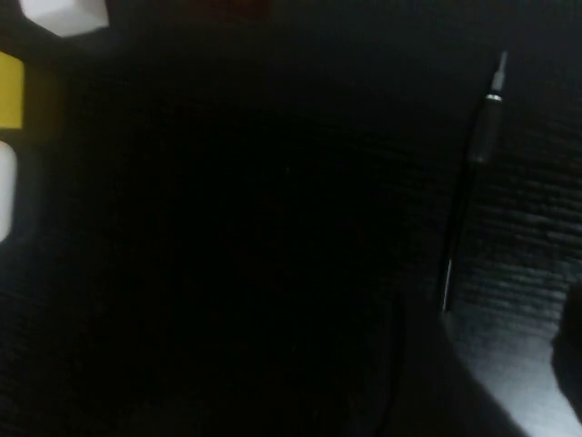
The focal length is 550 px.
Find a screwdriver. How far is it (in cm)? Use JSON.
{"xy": [484, 137], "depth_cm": 25.4}
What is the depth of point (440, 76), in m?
0.260
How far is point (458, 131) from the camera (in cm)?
25.8
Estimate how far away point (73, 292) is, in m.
0.288
